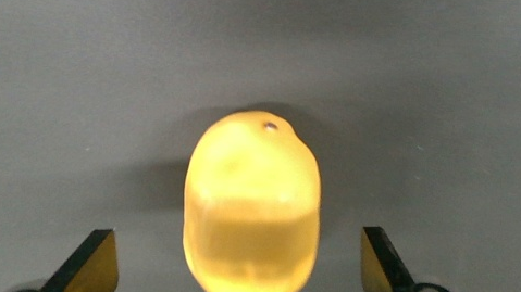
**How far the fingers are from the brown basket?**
brown basket not found

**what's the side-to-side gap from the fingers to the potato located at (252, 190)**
right by 5 mm

